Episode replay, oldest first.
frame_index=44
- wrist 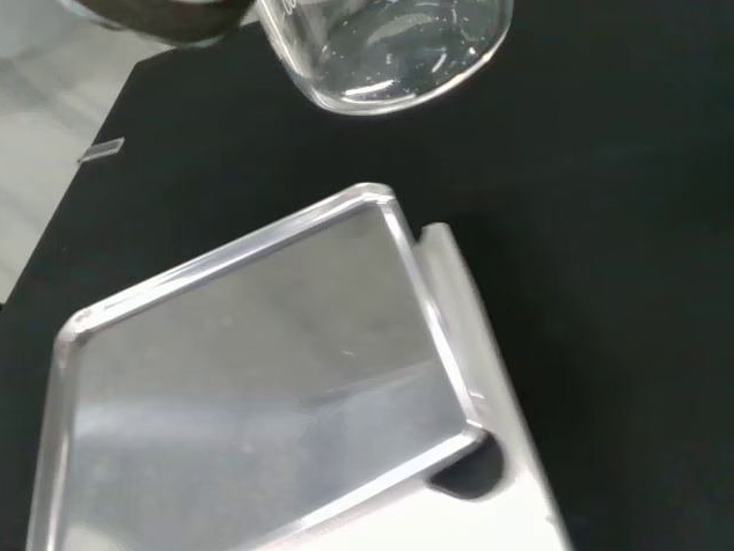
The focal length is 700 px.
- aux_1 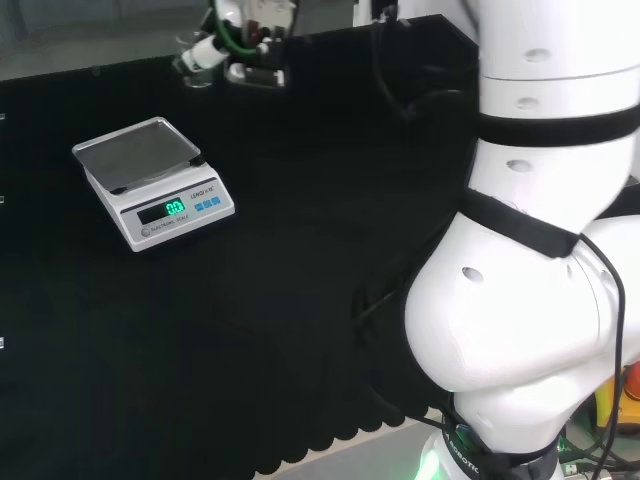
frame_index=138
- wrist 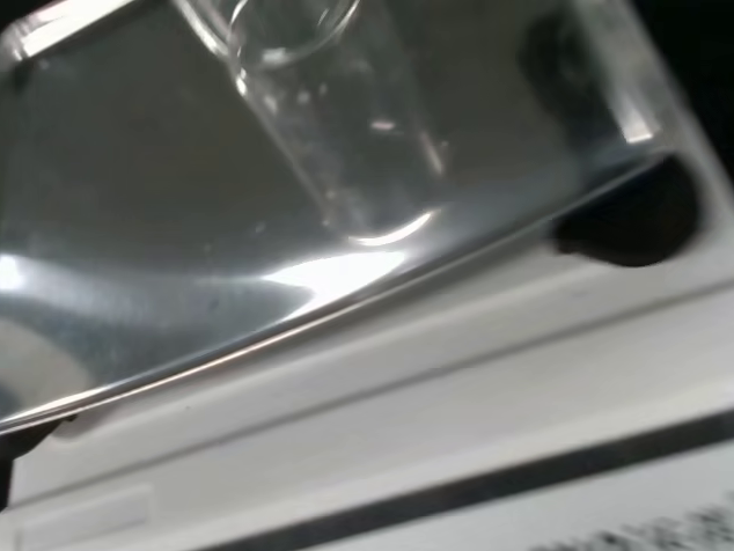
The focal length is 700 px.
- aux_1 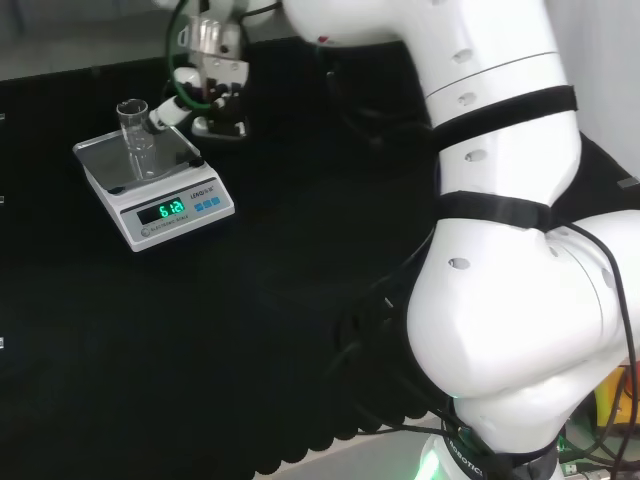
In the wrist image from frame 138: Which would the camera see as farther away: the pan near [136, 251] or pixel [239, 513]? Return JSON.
{"result": "pan near [136, 251]"}
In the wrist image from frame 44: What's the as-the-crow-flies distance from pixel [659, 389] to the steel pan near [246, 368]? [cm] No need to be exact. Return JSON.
{"result_cm": 18}
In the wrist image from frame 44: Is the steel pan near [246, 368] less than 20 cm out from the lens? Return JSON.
{"result": false}
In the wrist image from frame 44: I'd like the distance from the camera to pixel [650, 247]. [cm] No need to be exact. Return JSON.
{"result_cm": 35}
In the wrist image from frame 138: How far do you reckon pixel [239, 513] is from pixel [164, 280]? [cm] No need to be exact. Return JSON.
{"result_cm": 7}
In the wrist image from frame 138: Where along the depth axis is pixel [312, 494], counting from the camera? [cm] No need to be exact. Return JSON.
{"result_cm": 16}
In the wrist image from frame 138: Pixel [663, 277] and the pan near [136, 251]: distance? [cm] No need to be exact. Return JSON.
{"result_cm": 14}
